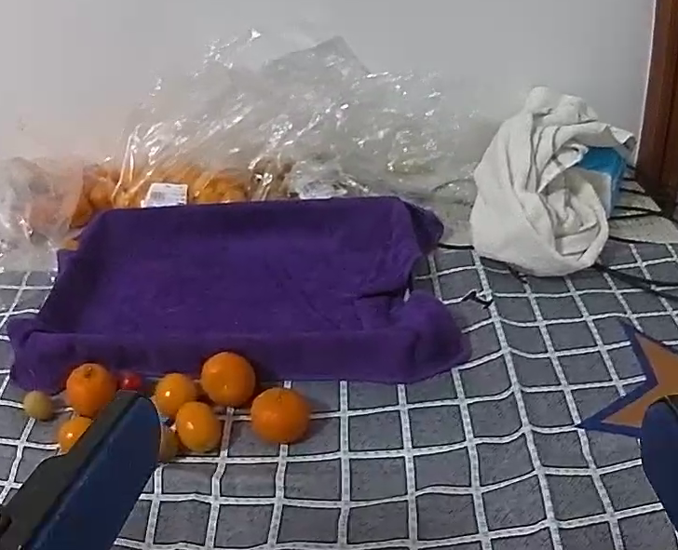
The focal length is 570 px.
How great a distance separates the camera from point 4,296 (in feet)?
1.77

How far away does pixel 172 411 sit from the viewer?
0.40m

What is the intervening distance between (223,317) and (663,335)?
0.38 metres

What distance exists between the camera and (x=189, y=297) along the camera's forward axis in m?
0.52

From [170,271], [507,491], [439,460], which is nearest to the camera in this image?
[507,491]

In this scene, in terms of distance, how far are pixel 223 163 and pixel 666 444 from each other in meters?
0.63

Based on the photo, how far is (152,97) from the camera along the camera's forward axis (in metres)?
0.65

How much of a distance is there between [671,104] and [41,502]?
79.7 cm

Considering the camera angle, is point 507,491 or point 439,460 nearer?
point 507,491

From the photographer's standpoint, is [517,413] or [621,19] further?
[621,19]

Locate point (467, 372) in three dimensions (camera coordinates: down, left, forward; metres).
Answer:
(0.076, -0.097, 0.429)

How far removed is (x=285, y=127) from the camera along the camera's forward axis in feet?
2.17

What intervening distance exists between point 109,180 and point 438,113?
414mm

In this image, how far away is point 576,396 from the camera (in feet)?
1.28

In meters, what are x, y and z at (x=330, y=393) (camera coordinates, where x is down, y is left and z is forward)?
(0.089, 0.007, 0.427)

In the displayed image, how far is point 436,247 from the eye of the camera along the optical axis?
567 mm

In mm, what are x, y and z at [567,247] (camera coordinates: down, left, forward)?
(-24, -208, 496)

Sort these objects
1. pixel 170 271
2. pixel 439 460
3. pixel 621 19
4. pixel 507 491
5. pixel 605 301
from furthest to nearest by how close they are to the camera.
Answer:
pixel 621 19, pixel 170 271, pixel 605 301, pixel 439 460, pixel 507 491

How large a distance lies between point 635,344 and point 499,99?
1.250 feet

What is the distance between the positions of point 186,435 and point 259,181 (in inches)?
13.59

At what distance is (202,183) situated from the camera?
2.131ft

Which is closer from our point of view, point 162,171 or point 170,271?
point 170,271

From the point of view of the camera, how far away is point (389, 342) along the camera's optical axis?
421 millimetres
